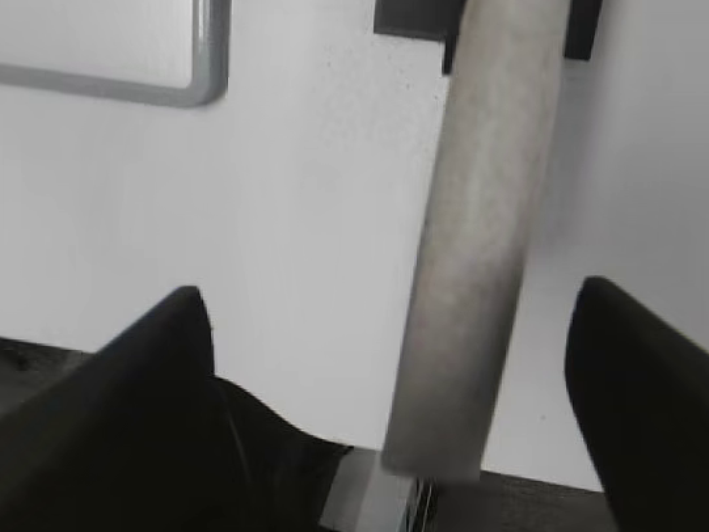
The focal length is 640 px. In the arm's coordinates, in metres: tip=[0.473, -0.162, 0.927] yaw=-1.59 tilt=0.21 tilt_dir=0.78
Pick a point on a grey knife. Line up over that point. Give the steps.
Grey knife: pixel (494, 211)
Going straight down, the gripper lands at: (392, 334)
Offset right in the image ≈ 0.017 m
Offset up in the image ≈ 0.030 m
Image right, in the arm's axes = (cos(yaw), sin(yaw)) = (cos(-1.59), sin(-1.59)) = (-0.019, -1.000)
Image up, in the arm's axes = (-sin(yaw), cos(yaw)) = (1.000, -0.019)
Move = offset right × image right + offset up × image up = 0.017 × (-0.019, -1.000) + 0.030 × (1.000, -0.019) = (0.030, -0.018) m
Goal = tip + move = (0.473, -0.162) + (0.030, -0.018) = (0.503, -0.180) m
Distance to move = √(0.030² + (-0.018)²) = 0.035 m
Lined up to begin with (within 0.02 m)? 0.035 ≥ 0.02, so no
